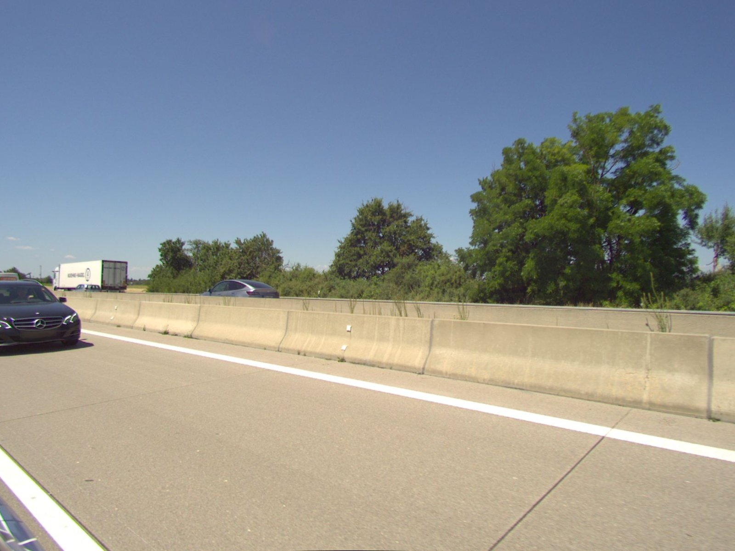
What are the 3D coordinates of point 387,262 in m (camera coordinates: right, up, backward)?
(1.84, 1.19, -43.28)

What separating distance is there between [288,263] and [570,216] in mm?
35964

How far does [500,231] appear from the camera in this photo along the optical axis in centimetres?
3529

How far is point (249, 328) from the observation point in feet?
33.5

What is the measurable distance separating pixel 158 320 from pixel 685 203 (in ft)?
92.6

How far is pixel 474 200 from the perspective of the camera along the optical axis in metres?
34.1

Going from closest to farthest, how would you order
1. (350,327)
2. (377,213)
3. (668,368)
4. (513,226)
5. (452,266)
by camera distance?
(668,368) → (350,327) → (513,226) → (452,266) → (377,213)

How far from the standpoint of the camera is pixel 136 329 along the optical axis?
13484 mm

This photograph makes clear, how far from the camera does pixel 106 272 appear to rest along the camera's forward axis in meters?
46.5

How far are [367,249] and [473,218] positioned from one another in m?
11.9

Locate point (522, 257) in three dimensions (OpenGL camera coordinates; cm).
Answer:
(1078, 123, -3225)

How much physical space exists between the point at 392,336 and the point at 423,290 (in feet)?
98.4

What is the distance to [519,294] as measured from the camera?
32.0 metres

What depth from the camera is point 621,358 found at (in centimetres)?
558

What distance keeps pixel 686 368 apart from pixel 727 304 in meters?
24.3

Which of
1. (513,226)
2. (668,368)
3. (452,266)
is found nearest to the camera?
(668,368)

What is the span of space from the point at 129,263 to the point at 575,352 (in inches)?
1971

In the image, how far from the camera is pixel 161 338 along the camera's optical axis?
11787 millimetres

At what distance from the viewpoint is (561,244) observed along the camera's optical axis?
3090 centimetres

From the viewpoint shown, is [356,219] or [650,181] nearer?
[650,181]

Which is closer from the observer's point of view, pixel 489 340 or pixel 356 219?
pixel 489 340

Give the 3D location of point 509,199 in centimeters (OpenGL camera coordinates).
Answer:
(982, 509, -3211)

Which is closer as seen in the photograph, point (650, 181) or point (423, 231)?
point (650, 181)
